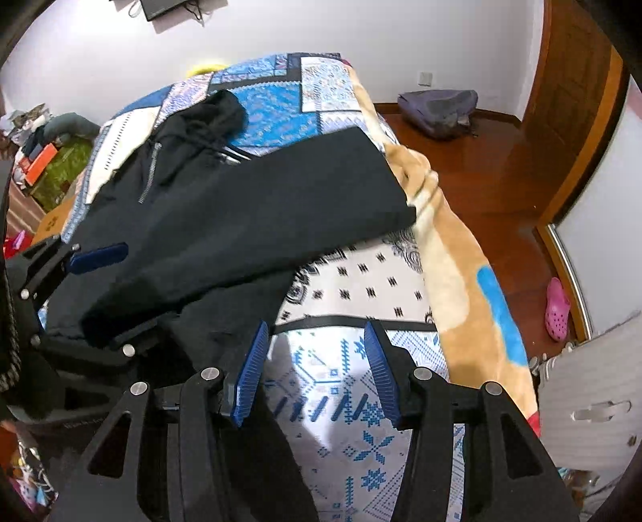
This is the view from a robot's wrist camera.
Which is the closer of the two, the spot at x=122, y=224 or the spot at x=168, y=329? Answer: The spot at x=168, y=329
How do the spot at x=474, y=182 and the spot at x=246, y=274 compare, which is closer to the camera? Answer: The spot at x=246, y=274
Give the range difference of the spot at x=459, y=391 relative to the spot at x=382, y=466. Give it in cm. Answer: -2.5 cm
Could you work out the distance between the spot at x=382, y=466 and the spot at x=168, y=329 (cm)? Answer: 14.7 cm
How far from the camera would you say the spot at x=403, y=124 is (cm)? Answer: 117.7 cm
